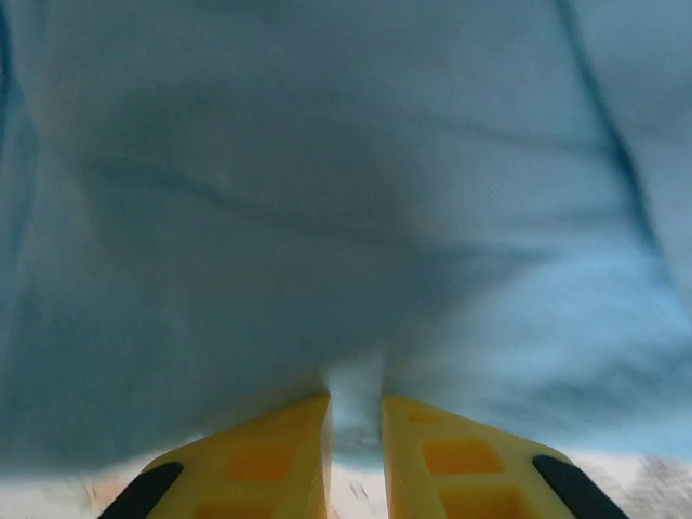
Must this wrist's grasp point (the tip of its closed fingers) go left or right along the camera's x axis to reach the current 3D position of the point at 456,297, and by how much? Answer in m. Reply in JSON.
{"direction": "right", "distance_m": 0.020}

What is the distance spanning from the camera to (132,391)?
3.43 inches

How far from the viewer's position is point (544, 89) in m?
0.075

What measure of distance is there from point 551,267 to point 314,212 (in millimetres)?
52

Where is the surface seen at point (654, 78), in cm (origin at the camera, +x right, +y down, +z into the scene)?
(5.3, -3.1, 7.2)

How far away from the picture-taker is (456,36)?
68 millimetres

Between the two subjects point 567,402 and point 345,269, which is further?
point 567,402

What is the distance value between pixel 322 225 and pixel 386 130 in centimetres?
2.1

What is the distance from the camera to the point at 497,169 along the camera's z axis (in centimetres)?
8.1

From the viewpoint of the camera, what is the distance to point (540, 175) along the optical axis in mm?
82

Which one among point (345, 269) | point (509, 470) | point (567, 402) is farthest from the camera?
point (567, 402)

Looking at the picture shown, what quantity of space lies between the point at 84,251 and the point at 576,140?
0.316 ft

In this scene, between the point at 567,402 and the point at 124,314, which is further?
the point at 567,402

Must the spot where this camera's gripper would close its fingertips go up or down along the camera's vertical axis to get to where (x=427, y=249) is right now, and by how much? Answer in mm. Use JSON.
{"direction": "up", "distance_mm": 36}

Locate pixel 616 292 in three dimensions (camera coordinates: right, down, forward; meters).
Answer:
(0.059, 0.007, 0.092)

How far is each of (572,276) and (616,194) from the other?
0.019m

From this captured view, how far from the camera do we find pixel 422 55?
7.0cm

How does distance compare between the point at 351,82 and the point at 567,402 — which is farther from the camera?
the point at 567,402

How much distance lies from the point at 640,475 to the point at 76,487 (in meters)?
0.168

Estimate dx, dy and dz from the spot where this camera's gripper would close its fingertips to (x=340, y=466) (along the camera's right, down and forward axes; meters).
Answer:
(-0.004, 0.020, 0.017)

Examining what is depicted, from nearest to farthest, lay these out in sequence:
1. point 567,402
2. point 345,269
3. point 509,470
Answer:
point 509,470 < point 345,269 < point 567,402

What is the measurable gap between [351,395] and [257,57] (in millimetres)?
68

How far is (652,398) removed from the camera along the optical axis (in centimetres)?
10.8

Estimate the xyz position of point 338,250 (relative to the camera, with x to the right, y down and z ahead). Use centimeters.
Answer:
(-0.2, -0.2, 8.1)

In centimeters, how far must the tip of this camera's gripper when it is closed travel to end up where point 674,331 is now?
7.5

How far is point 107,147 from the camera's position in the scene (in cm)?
7.4

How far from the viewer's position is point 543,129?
79mm
